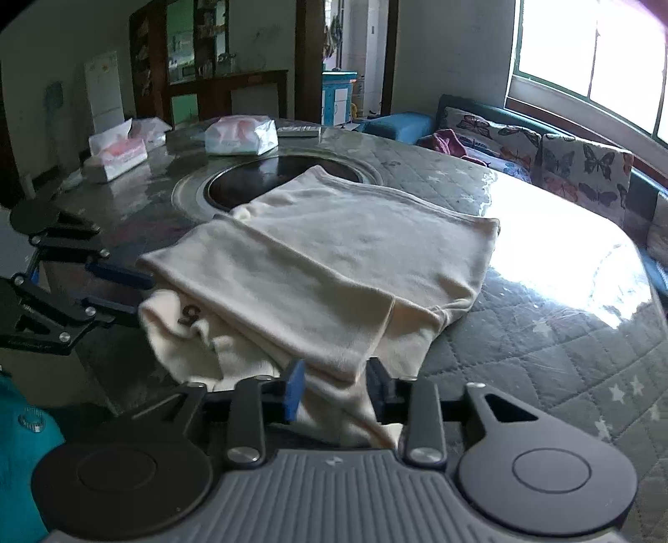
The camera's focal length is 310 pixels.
The table seen at (x=542, y=334) appears at a camera distance of 22.8 cm.
Measured from the camera, the round black hob seen at (x=267, y=179) is 44.7 cm away.
Of the spot at pixel (x=188, y=366) and the tissue box seen at (x=117, y=155), the one in front from the camera's view is the spot at pixel (x=188, y=366).
Looking through the camera, the spot at pixel (x=499, y=128) is about 141.1 cm away.
